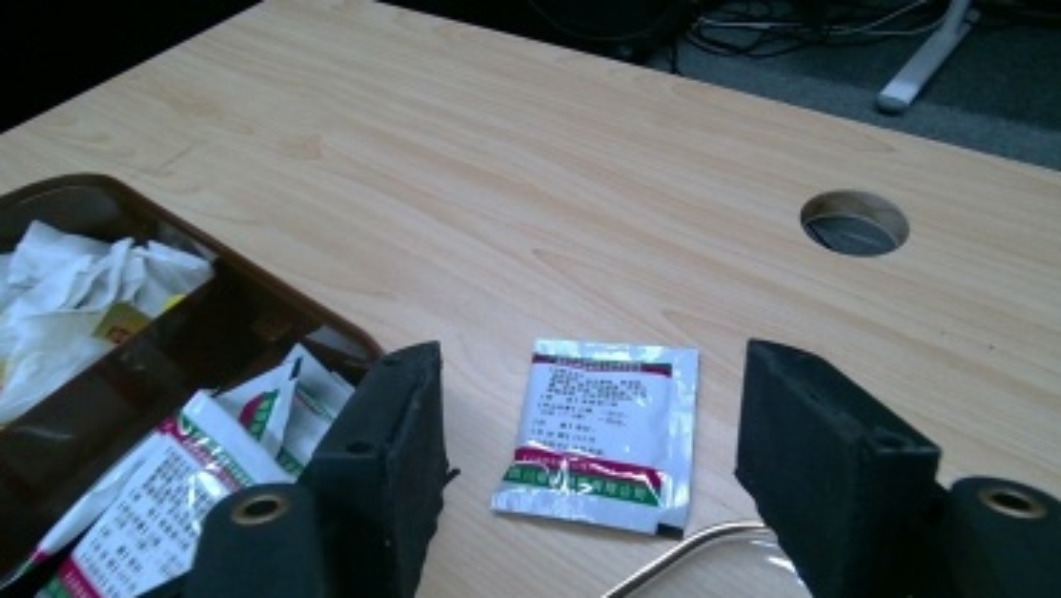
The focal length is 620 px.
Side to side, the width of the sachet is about 67 mm.
